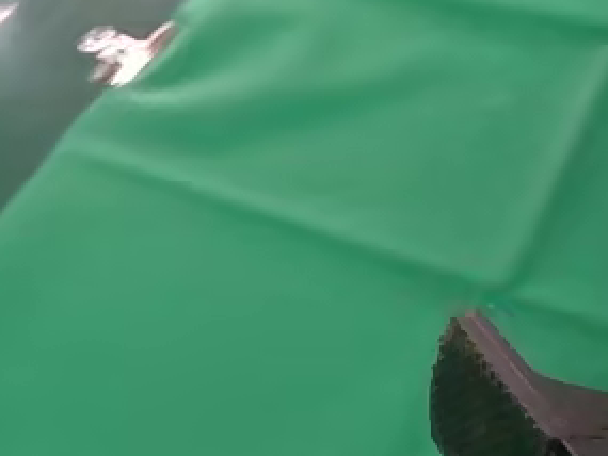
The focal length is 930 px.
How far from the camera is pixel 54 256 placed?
605 millimetres

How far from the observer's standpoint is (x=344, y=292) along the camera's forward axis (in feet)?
1.982

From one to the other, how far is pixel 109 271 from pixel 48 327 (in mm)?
57

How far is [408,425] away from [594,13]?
1.290 ft

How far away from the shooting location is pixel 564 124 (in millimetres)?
710

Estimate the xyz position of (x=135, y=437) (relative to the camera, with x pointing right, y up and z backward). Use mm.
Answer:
(-97, -122, -528)

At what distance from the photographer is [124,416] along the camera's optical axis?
535 mm

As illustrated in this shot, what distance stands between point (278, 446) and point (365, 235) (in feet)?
0.545

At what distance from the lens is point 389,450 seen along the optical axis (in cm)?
53.9

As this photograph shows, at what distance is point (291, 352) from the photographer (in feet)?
1.881

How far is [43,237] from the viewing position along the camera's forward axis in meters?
0.614

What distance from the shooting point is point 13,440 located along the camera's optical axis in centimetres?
51.9

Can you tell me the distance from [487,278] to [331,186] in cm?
11.9

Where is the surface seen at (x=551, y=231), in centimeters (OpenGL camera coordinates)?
(15.1, -0.4, -64.7)

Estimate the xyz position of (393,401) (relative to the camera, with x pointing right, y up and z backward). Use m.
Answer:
(0.049, -0.101, -0.559)

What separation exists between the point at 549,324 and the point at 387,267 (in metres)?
0.099

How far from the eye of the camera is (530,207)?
2.162 ft

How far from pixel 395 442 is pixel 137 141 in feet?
0.932
